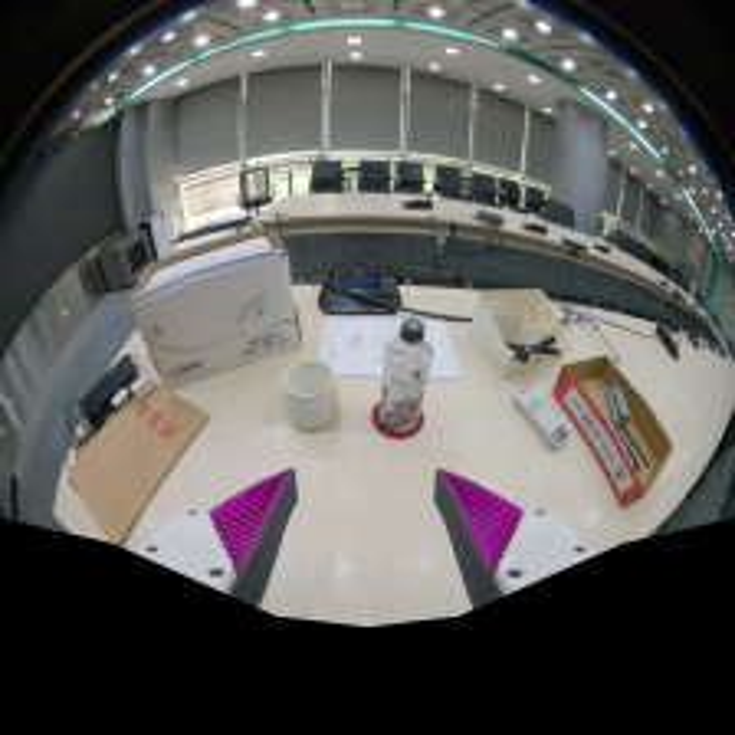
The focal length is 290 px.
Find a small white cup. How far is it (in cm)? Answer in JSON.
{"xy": [310, 385], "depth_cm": 49.5}
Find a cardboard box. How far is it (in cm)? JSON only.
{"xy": [224, 303], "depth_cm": 45.7}
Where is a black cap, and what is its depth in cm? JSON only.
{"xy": [411, 329], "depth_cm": 35.2}
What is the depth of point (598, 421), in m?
0.408
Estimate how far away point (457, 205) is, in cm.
205.6
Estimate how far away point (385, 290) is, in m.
0.752
